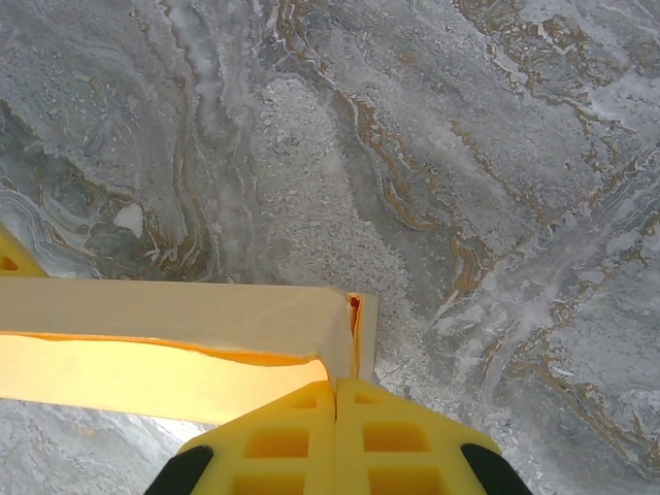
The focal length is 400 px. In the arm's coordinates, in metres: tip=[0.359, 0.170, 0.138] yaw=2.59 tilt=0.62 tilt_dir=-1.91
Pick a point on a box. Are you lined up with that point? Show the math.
Box: pixel (166, 315)
Going straight down, the gripper lands at: (369, 352)
Gap right in the picture: about -0.046 m
Gap up in the picture: about 0.020 m
Picture right, in the arm's axes = (cos(yaw), sin(yaw)) = (cos(2.59), sin(2.59)) = (-0.852, 0.524)
Picture up, in the arm's axes = (-sin(yaw), cos(yaw)) = (-0.524, -0.852)
Move = gap right * picture right + gap up * picture up = -0.046 * (-0.852, 0.524) + 0.020 * (-0.524, -0.852) = (0.029, -0.041) m
New position = tip + move = (0.359, 0.170) + (0.029, -0.041) = (0.388, 0.129) m
Distance to move = sqrt(0.029^2 + (-0.041)^2) = 0.050 m
Lined up (within 0.02 m)? 0.050 >= 0.02, so no
